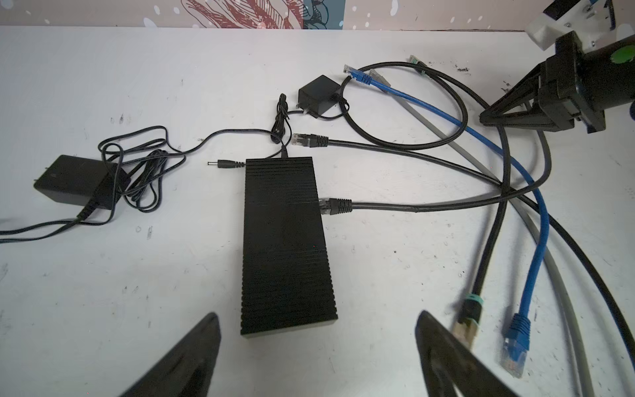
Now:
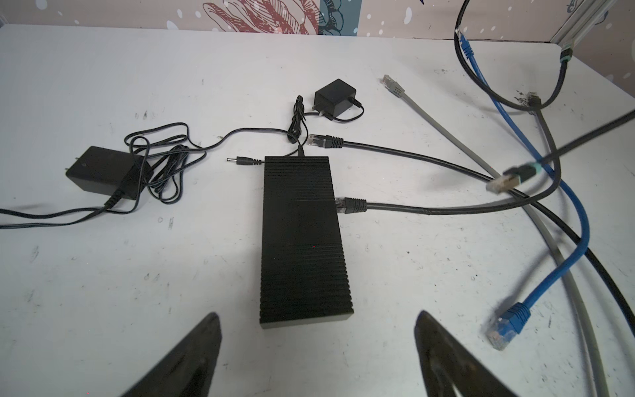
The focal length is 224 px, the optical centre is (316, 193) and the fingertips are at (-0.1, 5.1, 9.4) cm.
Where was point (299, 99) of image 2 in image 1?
[282, 97]
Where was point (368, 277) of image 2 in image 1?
[354, 279]
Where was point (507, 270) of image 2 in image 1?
[494, 265]
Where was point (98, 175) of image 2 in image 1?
[69, 185]
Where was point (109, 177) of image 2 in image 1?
[81, 187]
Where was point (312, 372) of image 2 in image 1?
[297, 380]
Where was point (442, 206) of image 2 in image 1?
[429, 202]
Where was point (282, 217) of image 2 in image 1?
[264, 222]
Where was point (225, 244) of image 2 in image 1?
[206, 252]
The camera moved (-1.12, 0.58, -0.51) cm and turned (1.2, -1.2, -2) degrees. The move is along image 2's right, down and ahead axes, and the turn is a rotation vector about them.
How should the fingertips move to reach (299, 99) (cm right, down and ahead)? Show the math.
Same point in image 1: (282, 97)
Lens distortion: small
Without the rotation = (282, 97) rotated by (-1.2, 1.2, 2) degrees = (290, 102)
Disparity in x = 290 - 299 = -9 px, too small to triangulate
Depth by eye ~ 28.7 cm
Right of the camera ~ -2.1 cm
Down from the camera ~ -11.3 cm
Offset = (right, down, depth) - fingertips = (-2.1, -11.3, 28.7) - (-0.1, 5.1, 9.4) = (-2.0, -16.4, 19.3) cm
Between the fingers? no
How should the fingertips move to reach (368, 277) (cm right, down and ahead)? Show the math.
Same point in image 1: (354, 279)
Lens distortion: small
Without the rotation = (354, 279) rotated by (-1.2, 1.2, 2) degrees = (356, 286)
Disparity in x = 356 - 368 = -12 px
Pixels from centre = 356 - 316 = 40 px
Depth = (focal length * move right - pixels from centre * move ahead) / disparity = (224 * (-1.12) - 40 * (-0.51)) / (-12) = (-250.88 - (-20.4)) / (-12) = -230.48 / (-12) = 19.2 cm
Right of the camera ~ 4.5 cm
Down from the camera ~ 6.7 cm
Offset = (right, down, depth) - fingertips = (4.5, 6.7, 19.2) - (-0.1, 5.1, 9.4) = (4.6, 1.6, 9.8) cm
Between the fingers? no
